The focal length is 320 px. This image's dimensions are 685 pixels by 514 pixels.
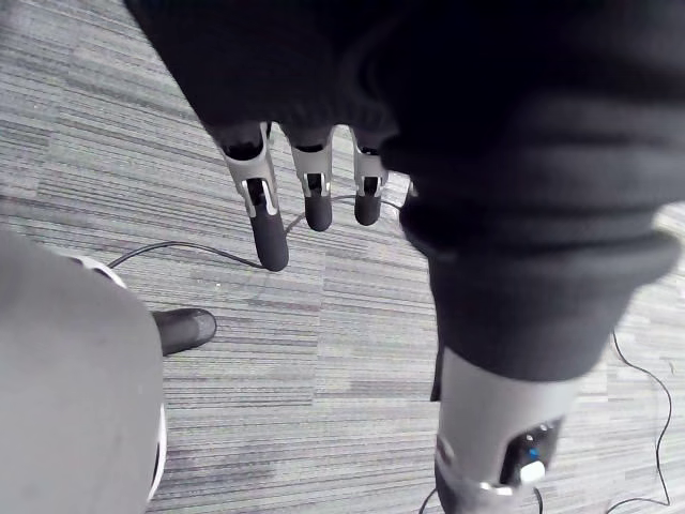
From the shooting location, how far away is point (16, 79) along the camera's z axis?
0.45 meters

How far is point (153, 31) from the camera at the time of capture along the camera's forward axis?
6.6 centimetres

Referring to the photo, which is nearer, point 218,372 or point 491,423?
point 491,423

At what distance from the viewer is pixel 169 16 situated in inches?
2.48

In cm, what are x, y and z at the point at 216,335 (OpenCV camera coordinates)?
(-22.0, 11.0, 53.3)

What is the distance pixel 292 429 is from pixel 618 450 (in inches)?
38.50

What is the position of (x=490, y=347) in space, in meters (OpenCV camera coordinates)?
(0.032, 0.018, 0.074)

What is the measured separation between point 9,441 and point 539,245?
0.389 ft

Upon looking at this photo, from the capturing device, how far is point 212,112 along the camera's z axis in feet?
0.28

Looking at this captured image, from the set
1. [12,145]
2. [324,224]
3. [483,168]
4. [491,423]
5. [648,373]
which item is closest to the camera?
[483,168]

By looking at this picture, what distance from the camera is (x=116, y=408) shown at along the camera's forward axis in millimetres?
97

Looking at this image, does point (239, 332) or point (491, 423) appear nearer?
point (491, 423)

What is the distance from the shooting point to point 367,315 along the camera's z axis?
0.64 m

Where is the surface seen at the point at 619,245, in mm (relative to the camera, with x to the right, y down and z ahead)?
(51, -4, 62)

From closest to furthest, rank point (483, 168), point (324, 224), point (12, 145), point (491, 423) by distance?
point (483, 168) < point (491, 423) < point (324, 224) < point (12, 145)

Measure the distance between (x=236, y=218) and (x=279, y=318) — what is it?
189 millimetres

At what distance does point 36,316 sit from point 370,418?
1.964ft

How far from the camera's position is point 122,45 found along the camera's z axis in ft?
1.66

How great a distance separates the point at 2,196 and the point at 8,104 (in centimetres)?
13.3

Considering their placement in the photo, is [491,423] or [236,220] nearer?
[491,423]

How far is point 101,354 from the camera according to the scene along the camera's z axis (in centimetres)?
9.8

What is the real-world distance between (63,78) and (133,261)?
0.944 feet

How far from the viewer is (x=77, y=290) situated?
135 mm
